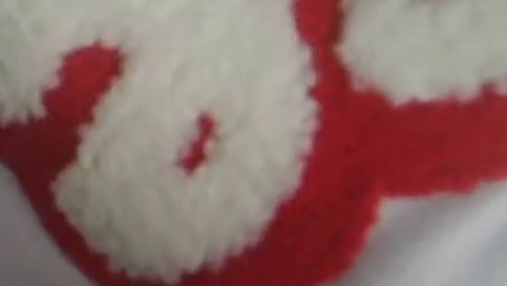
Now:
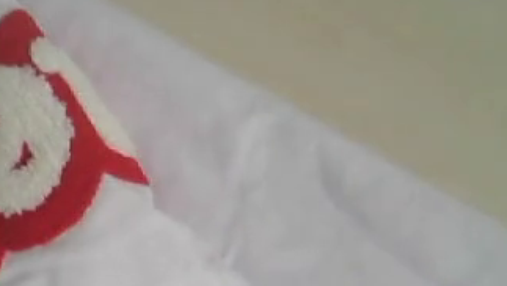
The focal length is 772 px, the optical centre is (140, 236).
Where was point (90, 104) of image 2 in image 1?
out of view
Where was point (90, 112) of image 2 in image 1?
out of view
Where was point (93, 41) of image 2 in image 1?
out of view
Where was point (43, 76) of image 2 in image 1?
out of view
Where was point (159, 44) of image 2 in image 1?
out of view
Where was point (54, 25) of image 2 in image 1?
out of view
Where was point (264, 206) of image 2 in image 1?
out of view
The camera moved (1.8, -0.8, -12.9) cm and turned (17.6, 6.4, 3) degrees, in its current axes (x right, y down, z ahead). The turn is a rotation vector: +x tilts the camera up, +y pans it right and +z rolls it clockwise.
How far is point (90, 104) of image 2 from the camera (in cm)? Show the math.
In image 1: out of view, so can't triangulate
Estimated depth: about 26.3 cm
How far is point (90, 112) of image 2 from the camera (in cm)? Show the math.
In image 1: out of view, so can't triangulate
Estimated depth: about 26.2 cm
